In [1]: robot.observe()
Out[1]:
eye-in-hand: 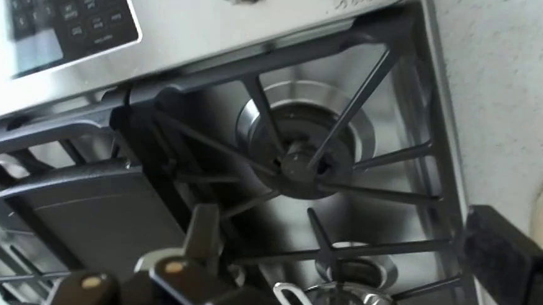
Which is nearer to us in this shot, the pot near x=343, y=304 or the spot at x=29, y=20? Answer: Of the pot near x=343, y=304 and the spot at x=29, y=20, the lower depth value goes to the spot at x=29, y=20.
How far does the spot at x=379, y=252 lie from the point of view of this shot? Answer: The spot at x=379, y=252 has a depth from the camera of 54.4 cm.
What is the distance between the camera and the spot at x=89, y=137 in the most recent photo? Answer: The distance from the camera to the spot at x=89, y=137 in the most recent photo is 47.8 cm.
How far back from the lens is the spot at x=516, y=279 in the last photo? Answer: From where the picture was taken, the spot at x=516, y=279 in the last photo is about 13.0 cm away.
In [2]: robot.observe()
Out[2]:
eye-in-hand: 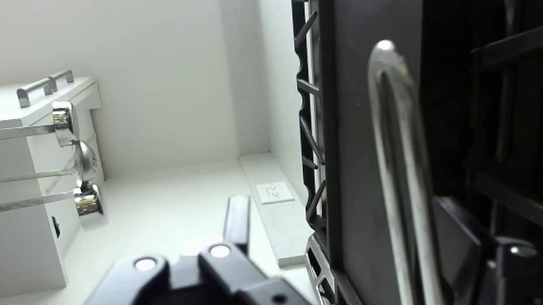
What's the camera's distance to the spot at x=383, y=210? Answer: The spot at x=383, y=210 sits 38.3 cm from the camera.
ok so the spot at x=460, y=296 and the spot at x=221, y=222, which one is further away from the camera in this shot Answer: Of the spot at x=460, y=296 and the spot at x=221, y=222, the one sitting further away is the spot at x=221, y=222.
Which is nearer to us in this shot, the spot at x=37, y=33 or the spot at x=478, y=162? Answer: In the depth comparison of the spot at x=37, y=33 and the spot at x=478, y=162, the closer one is the spot at x=478, y=162.
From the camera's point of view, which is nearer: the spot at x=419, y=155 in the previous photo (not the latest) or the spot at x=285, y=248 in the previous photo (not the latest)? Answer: Looking at the spot at x=419, y=155 in the previous photo (not the latest) and the spot at x=285, y=248 in the previous photo (not the latest), the camera sits closer to the spot at x=419, y=155 in the previous photo (not the latest).
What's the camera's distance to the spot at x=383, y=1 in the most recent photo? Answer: The range from the camera to the spot at x=383, y=1 in the most recent photo is 32.8 cm.
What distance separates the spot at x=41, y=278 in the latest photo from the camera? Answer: The camera is separated from the spot at x=41, y=278 in the latest photo by 82.0 cm.
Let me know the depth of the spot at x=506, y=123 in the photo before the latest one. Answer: Along the camera's viewing axis, the spot at x=506, y=123 in the photo before the latest one is 43.7 cm out.
